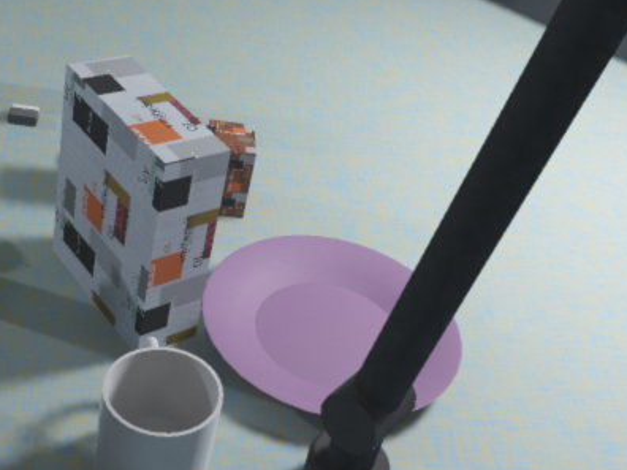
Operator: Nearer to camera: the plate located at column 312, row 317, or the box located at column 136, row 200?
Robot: the box
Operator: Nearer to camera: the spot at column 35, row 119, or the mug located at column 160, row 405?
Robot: the mug located at column 160, row 405
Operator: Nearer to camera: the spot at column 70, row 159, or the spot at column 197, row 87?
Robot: the spot at column 70, row 159
